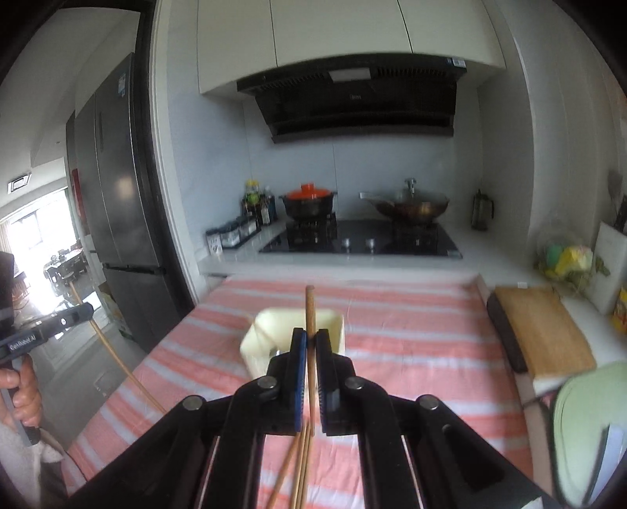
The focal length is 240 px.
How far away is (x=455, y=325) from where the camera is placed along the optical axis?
1.639 feet

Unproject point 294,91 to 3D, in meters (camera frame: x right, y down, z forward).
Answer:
(-0.062, -0.766, 0.823)

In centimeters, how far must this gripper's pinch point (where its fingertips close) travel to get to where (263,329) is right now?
31.9

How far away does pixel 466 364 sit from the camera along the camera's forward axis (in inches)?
15.34

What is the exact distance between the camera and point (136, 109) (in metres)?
0.574

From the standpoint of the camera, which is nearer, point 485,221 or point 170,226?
point 170,226

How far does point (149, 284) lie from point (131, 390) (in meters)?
0.749

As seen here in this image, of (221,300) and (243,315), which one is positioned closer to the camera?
(243,315)

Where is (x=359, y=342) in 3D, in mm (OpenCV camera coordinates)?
(111, 159, 513)

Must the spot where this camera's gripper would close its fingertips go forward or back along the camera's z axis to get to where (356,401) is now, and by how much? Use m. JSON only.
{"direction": "back", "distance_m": 0.060}

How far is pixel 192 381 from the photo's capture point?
438 mm

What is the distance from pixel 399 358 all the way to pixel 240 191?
42.81 inches

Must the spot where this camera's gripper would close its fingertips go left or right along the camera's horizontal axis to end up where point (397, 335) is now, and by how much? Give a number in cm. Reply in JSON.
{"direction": "right", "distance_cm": 19.9}

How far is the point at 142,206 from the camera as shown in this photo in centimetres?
79.4

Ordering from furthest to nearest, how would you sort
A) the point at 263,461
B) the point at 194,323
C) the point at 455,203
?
the point at 455,203, the point at 194,323, the point at 263,461

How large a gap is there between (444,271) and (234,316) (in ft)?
2.053

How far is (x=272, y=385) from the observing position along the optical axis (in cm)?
7.5

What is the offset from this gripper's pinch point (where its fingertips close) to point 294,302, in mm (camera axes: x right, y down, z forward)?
(-42, 53, 555)

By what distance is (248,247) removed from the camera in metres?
0.988

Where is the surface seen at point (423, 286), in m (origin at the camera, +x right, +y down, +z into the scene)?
(0.345, 0.048, 0.670)

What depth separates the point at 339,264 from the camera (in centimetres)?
75.0

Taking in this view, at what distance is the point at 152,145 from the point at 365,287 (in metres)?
0.886

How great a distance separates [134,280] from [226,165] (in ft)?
2.584

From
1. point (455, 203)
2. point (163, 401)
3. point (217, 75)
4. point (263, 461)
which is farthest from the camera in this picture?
point (455, 203)

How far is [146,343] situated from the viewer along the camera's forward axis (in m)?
1.398

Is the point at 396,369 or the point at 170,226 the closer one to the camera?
the point at 396,369

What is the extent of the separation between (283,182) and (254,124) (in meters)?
0.382
